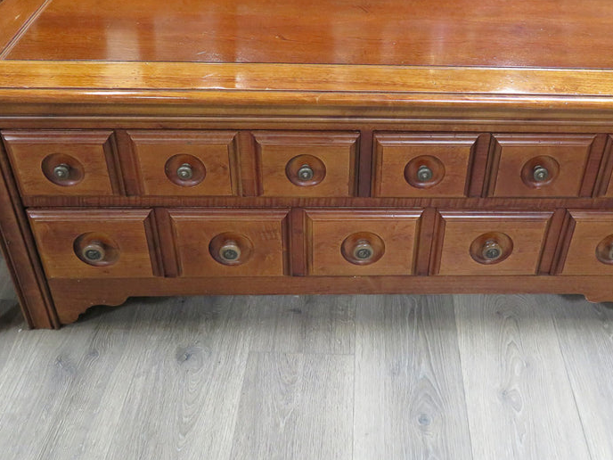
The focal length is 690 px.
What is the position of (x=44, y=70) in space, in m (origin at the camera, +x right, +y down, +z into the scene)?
(-0.37, -0.23, 1.01)

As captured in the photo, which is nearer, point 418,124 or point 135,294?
point 418,124

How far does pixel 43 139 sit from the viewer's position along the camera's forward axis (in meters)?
1.04

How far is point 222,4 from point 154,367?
2.08 feet

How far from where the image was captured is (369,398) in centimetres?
117

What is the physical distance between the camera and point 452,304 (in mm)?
1329

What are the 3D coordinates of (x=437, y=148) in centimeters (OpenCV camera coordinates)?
(20, -12, 102)

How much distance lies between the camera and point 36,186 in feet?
3.61

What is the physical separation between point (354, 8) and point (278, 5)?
128 mm

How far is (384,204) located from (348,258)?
125mm

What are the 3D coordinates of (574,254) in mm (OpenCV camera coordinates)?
(456, 42, 1148)

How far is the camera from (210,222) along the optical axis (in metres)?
1.14

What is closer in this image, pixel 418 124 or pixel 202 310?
pixel 418 124

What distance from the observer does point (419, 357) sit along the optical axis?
4.05ft

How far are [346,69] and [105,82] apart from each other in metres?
0.34

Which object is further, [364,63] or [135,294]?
[135,294]

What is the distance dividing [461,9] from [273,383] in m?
0.72

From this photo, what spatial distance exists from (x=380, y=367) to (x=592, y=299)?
404 millimetres

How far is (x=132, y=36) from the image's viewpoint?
3.55 ft

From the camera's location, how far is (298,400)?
118 cm

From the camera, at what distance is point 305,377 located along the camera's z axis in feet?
3.97
